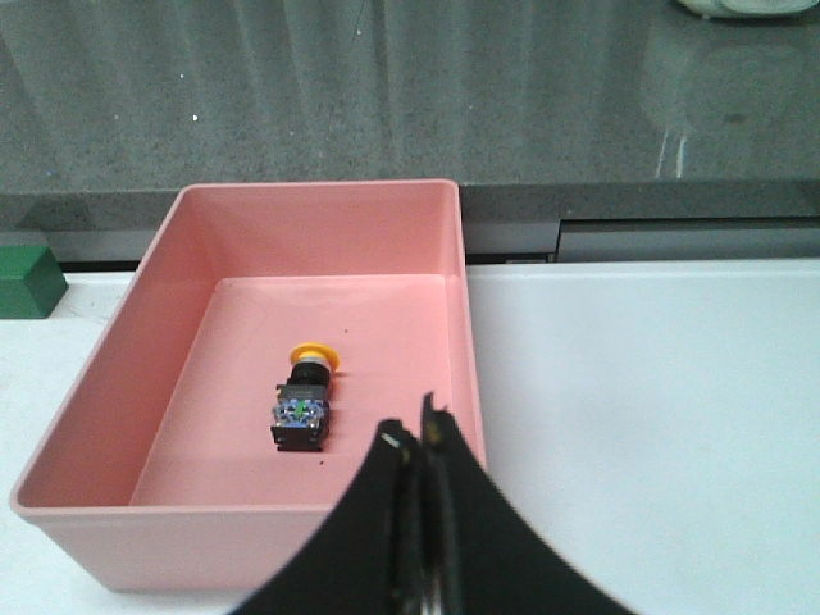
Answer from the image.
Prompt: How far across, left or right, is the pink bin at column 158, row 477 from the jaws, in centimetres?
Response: Left by 17.6cm

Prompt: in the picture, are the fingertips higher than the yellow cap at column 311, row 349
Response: No

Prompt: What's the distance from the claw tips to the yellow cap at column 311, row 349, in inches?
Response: 14.8in

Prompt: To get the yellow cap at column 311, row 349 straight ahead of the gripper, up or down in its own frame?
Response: Down

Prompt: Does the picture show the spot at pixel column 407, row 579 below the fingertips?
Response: Yes

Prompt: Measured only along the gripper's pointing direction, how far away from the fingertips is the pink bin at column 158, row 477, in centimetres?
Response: 26.8cm

